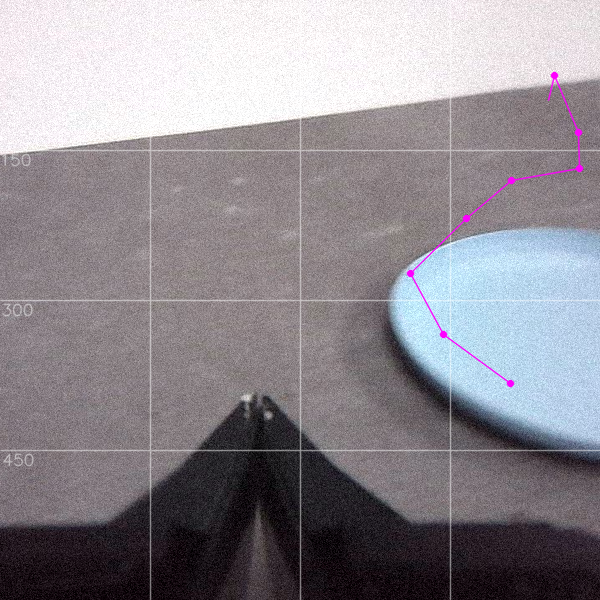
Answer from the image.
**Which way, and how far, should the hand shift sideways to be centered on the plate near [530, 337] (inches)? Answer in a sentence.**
It comes to 6.2 inches to the right.

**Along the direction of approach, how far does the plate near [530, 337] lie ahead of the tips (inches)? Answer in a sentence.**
That'd be 7.7 inches.

